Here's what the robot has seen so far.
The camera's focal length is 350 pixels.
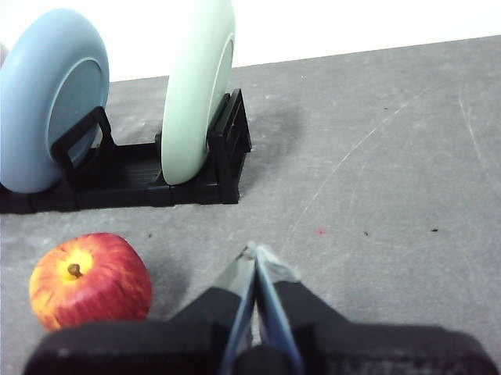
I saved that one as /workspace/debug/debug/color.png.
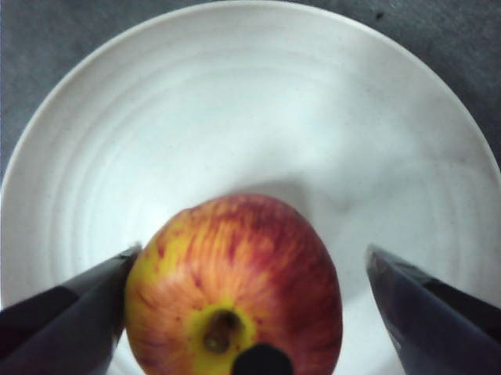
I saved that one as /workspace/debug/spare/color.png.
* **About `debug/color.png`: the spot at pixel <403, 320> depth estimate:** 22.8 cm.
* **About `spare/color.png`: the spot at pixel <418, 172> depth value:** 14.4 cm.
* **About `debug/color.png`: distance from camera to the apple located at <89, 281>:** 21.4 cm.
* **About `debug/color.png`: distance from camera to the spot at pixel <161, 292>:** 27.8 cm.
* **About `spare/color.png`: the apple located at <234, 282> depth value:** 9.2 cm.
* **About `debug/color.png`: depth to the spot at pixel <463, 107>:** 44.7 cm.
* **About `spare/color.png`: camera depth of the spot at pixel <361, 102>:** 14.2 cm.
